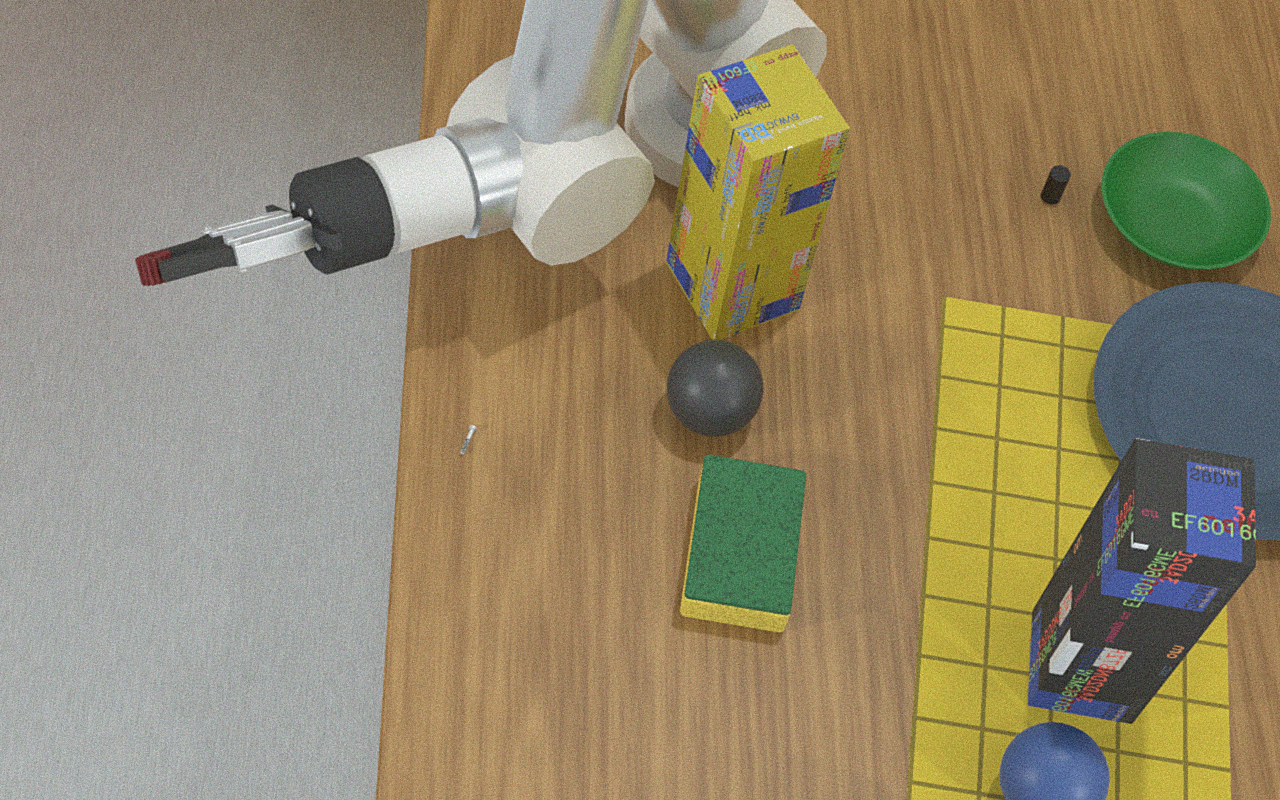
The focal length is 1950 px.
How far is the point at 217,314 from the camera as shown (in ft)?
7.509

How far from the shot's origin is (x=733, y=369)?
130.7 centimetres

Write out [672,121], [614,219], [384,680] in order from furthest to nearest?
1. [672,121]
2. [614,219]
3. [384,680]

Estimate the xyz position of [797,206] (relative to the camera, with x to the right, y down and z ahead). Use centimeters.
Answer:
(10.4, -12.8, 129.2)

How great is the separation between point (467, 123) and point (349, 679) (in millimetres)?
931

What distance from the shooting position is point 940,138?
4.971 ft

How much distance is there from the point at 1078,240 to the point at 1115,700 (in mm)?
391

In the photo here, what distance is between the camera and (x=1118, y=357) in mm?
1400

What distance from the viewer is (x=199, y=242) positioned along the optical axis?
1.238 meters

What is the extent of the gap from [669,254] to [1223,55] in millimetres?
516

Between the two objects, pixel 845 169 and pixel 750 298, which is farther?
pixel 845 169

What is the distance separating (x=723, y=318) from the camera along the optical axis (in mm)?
1372

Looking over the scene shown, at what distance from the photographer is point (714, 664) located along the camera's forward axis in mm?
1264

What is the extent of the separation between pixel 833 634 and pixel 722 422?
159 mm

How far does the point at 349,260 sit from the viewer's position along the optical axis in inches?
49.18

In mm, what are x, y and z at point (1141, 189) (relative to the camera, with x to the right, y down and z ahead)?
(386, -162, 1500)

